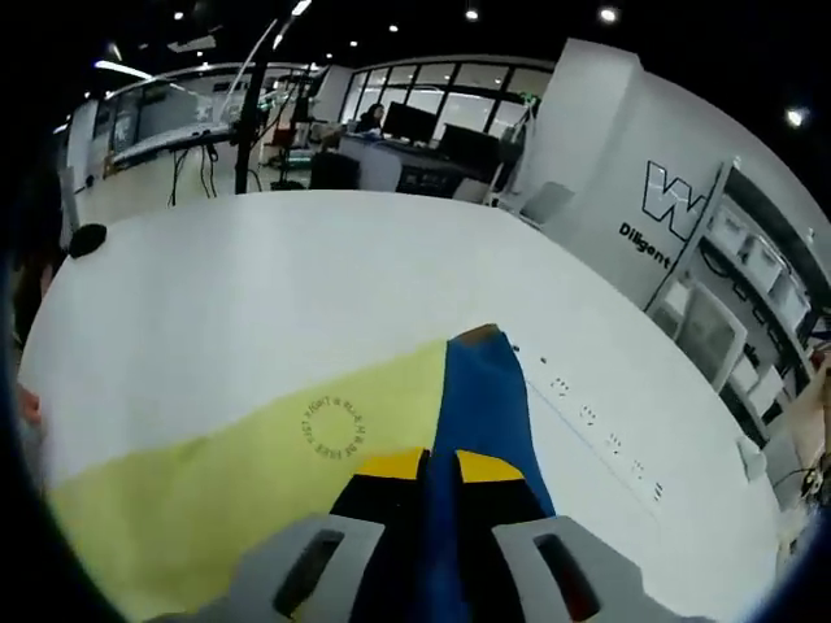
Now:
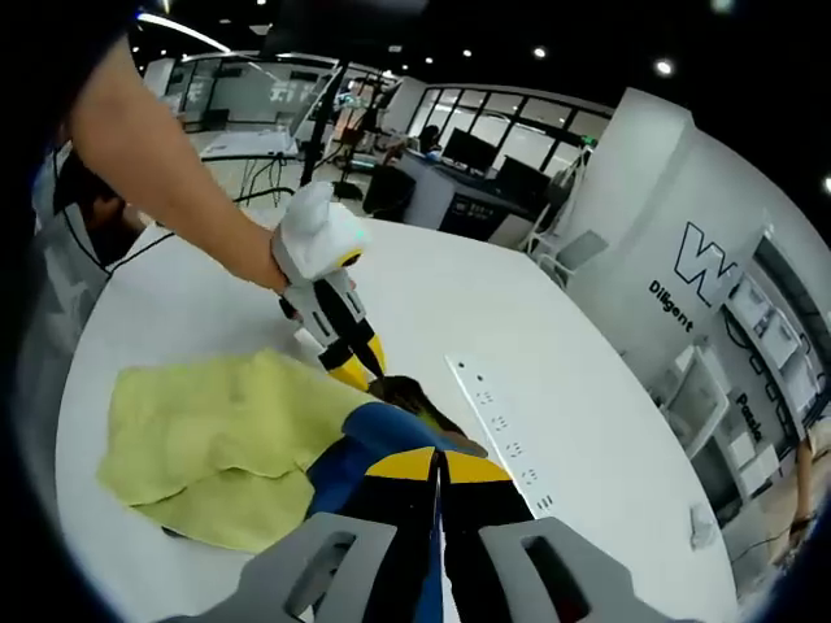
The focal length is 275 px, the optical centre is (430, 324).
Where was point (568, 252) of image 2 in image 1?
[533, 206]
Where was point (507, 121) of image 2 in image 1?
[440, 92]
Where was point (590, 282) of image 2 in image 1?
[562, 233]
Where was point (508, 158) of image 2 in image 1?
[448, 126]
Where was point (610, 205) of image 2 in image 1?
[567, 154]
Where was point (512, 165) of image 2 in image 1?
[454, 132]
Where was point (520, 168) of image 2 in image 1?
[463, 133]
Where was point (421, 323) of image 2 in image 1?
[443, 301]
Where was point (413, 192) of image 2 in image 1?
[359, 173]
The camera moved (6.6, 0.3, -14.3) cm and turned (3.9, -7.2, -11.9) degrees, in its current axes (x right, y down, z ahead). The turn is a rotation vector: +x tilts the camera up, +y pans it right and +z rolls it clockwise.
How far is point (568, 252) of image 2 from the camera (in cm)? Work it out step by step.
Match in image 1: (533, 206)
Lens distortion: too large to triangulate
Depth ≈ 195.7 cm
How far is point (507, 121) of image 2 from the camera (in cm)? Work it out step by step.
Match in image 1: (440, 92)
Lens distortion: too large to triangulate
Depth ≈ 341.6 cm
